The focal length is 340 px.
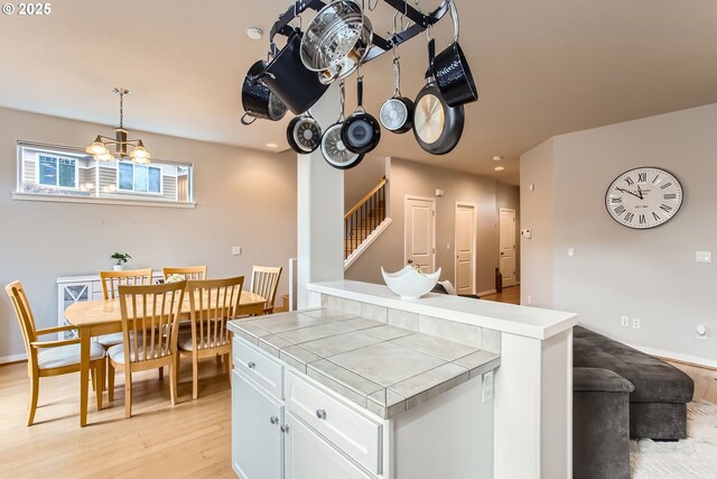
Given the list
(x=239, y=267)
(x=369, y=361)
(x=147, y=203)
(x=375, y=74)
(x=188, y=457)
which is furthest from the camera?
(x=239, y=267)

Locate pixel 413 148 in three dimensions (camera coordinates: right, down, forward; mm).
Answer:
(883, -1444, 5426)

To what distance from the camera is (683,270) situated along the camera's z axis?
383cm

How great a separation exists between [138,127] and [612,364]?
5.49 metres

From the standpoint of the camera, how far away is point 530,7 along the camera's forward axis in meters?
2.07

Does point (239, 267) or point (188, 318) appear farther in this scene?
point (239, 267)

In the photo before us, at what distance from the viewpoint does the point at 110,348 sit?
287 cm

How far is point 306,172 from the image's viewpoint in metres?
2.37

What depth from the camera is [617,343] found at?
2762 millimetres

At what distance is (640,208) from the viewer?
4.10 meters

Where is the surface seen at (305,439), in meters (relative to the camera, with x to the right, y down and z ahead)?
(-0.20, 0.77, 1.31)

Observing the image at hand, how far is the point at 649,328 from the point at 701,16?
335 centimetres

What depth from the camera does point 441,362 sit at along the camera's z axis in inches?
50.1

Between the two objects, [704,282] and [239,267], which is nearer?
[704,282]

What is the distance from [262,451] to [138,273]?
2891mm

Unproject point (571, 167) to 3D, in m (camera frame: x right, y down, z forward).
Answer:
(2.90, -0.97, 4.63)

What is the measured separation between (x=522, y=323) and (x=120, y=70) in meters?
3.47

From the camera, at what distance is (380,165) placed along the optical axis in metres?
7.54

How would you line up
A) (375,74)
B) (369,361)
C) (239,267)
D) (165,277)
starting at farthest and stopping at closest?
(239,267) > (165,277) > (375,74) > (369,361)

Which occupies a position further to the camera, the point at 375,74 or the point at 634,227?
the point at 634,227

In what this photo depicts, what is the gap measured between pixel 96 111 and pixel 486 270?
7.59 metres

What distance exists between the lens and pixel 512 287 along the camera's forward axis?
903 centimetres

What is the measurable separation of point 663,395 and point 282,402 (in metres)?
2.45
